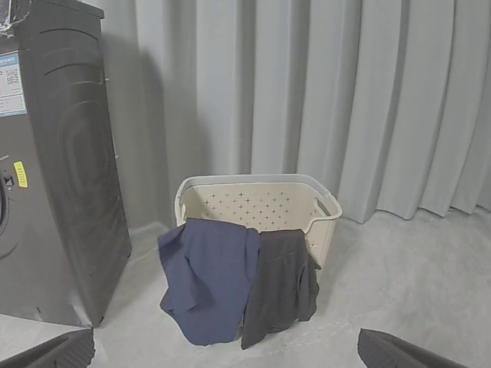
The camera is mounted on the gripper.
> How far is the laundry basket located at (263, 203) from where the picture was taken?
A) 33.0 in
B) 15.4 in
A)
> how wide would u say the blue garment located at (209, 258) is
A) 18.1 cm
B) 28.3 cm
A)
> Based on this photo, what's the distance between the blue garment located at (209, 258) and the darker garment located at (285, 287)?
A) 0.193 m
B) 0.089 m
A)
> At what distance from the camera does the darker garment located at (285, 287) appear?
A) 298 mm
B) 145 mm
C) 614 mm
C)
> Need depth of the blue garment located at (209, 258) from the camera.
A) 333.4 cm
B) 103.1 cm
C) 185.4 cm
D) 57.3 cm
D)
